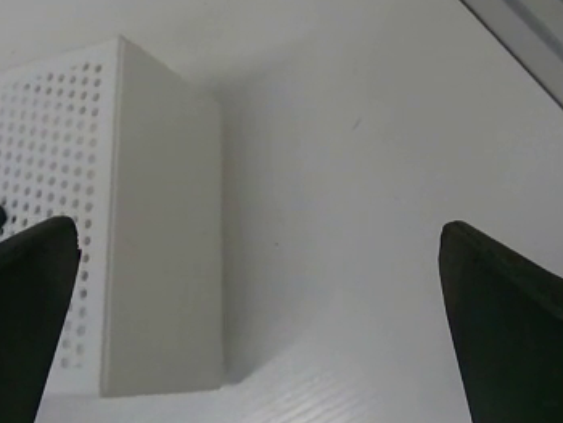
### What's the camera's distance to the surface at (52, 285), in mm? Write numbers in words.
One hundred thirty-eight millimetres.

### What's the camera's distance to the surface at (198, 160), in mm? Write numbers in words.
Four hundred twenty-three millimetres.

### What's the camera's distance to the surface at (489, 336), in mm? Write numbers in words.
One hundred sixteen millimetres.

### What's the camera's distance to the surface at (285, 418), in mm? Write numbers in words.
Four hundred eleven millimetres.

